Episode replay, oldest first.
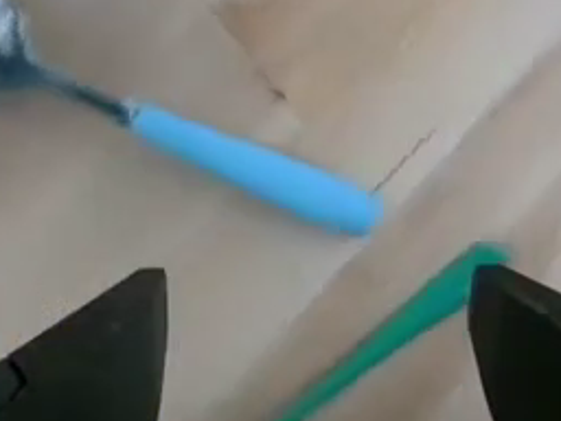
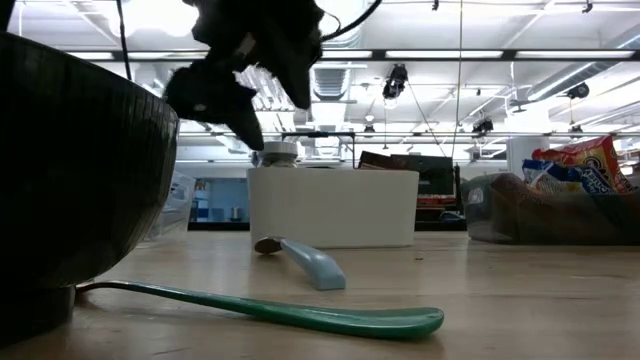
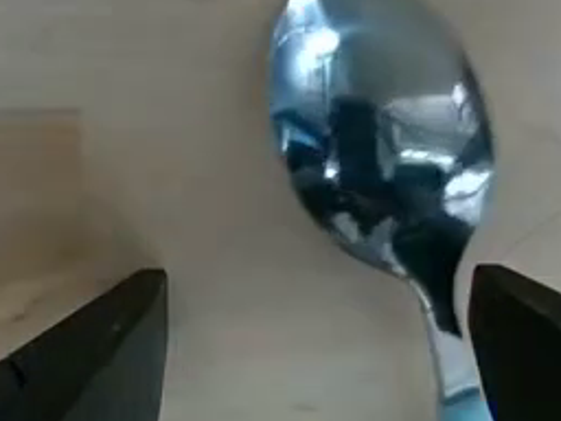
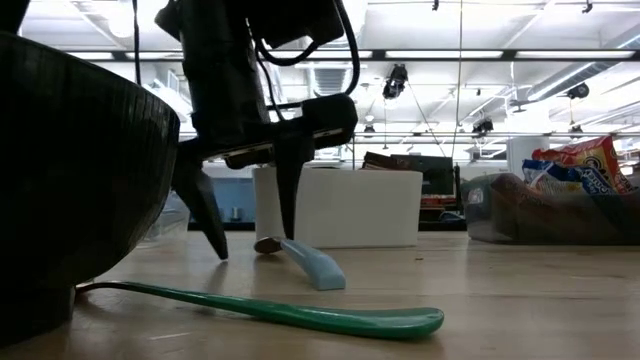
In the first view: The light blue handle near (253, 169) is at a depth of 19.4 cm.
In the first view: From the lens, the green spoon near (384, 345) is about 24.4 cm away.
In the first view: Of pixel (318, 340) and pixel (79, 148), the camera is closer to pixel (79, 148).
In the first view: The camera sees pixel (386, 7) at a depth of 20.6 cm.
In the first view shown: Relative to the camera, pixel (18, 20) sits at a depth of 16.0 cm.
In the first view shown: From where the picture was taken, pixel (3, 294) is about 18.0 cm away.
